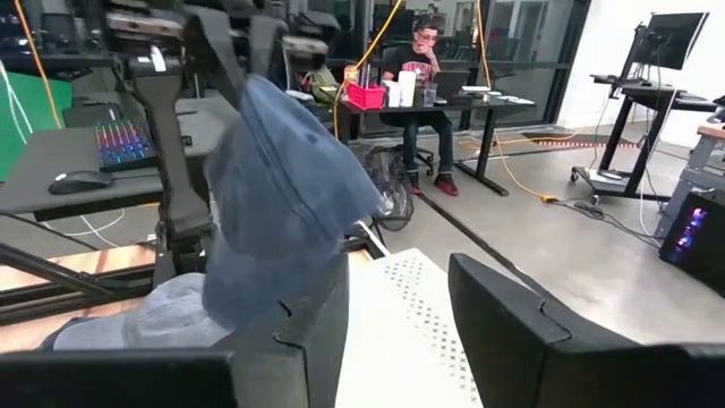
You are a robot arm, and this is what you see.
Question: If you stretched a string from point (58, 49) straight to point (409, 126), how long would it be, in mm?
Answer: Approx. 3058 mm

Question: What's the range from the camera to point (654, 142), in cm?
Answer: Approx. 277.9 cm

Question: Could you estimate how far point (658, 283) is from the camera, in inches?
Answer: Approx. 87.7 in

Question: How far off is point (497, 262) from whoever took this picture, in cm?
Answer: Approx. 234.0 cm

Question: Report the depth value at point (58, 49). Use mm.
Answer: Approx. 3089 mm

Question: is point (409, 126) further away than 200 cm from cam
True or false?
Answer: True

